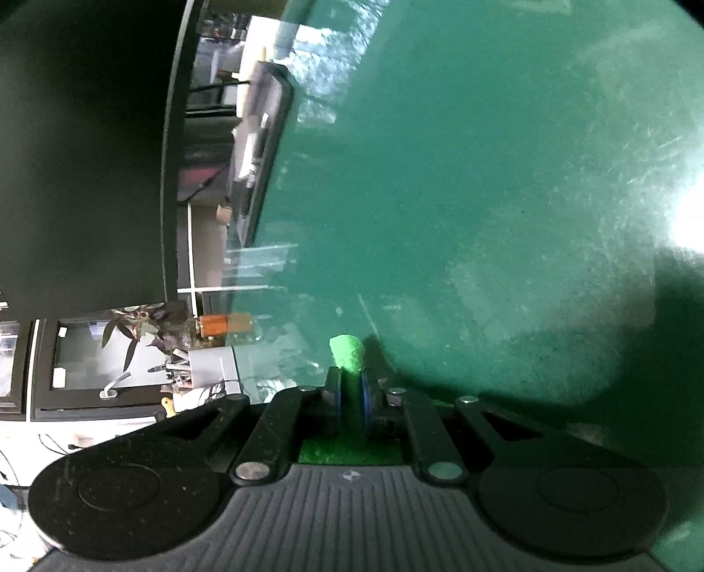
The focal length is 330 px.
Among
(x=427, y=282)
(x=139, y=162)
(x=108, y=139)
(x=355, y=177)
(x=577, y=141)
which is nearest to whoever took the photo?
(x=577, y=141)

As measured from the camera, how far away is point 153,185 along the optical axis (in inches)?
12.54

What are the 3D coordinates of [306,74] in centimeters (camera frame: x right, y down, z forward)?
(-4.1, -21.5, 25.4)

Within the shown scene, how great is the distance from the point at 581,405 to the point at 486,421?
0.137ft

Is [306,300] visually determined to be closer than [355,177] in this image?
No

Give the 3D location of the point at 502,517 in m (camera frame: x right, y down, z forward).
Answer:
(0.025, 0.035, 0.040)

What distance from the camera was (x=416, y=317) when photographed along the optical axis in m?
0.156

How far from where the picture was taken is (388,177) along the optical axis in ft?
0.550

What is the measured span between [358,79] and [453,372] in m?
0.189

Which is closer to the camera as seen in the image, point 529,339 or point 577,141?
point 577,141

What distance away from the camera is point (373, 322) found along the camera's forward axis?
187 mm

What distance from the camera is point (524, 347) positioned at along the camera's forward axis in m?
0.104

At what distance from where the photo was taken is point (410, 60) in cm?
14.1

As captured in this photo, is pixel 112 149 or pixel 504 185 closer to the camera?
pixel 504 185

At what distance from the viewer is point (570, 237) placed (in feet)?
0.286

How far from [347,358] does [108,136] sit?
0.338m

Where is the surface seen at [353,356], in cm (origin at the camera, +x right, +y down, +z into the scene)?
(0.1, 2.4, 14.1)

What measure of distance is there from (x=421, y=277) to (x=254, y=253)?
30.7cm

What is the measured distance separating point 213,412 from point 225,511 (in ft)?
0.133

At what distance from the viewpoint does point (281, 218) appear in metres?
0.312

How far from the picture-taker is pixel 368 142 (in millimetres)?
180

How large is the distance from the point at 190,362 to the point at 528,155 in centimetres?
62.0

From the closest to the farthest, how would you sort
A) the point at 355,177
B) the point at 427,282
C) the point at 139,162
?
1. the point at 427,282
2. the point at 355,177
3. the point at 139,162
